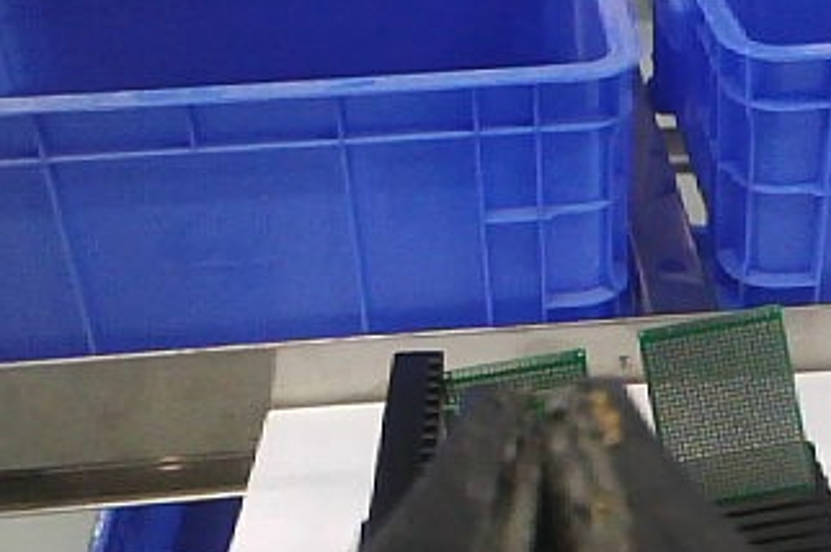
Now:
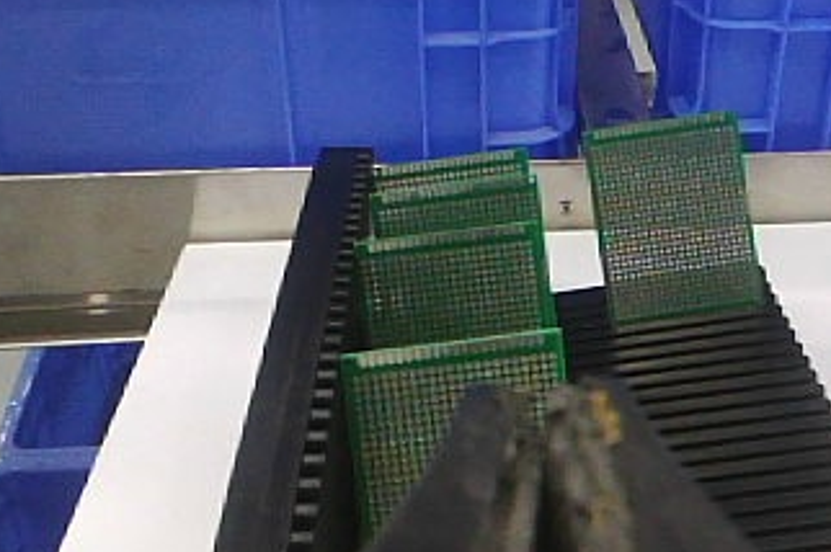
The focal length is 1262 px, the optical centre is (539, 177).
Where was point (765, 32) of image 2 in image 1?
[806, 196]
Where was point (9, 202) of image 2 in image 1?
[105, 379]
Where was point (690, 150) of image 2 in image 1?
[738, 344]
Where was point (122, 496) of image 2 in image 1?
out of view
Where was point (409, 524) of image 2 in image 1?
on the gripper
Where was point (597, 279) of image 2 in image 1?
hidden
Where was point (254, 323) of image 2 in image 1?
[336, 500]
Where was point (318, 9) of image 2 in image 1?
[386, 194]
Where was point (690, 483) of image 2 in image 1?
on the gripper
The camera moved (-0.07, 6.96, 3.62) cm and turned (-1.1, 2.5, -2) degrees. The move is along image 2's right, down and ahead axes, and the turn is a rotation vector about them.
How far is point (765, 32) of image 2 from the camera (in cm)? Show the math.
Same point in image 1: (806, 196)
Lens distortion: small
Without the rotation = (806, 196) rotated by (1.1, -2.5, 2) degrees = (749, 180)
Disparity in y = 180 - 32 = 148 px
Pixels from centre = 180 - 177 = 3 px
Depth = (focal length * move down - pixels from centre * move ahead) / disparity = (1262 * 6.96 - 3 * 3.62) / 148 = (8783.52 - 10.86) / 148 = 8772.66 / 148 = 59.3 cm
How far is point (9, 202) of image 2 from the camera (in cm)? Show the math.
Same point in image 1: (105, 379)
Lens distortion: small
Without the rotation = (105, 379) rotated by (1.1, -2.5, 2) degrees = (37, 341)
Disparity in y = 341 - 202 = 139 px
Pixels from centre = 341 - 177 = 164 px
Depth = (focal length * move down - pixels from centre * move ahead) / disparity = (1262 * 6.96 - 164 * 3.62) / 139 = (8783.52 - 593.68) / 139 = 8189.84 / 139 = 58.9 cm
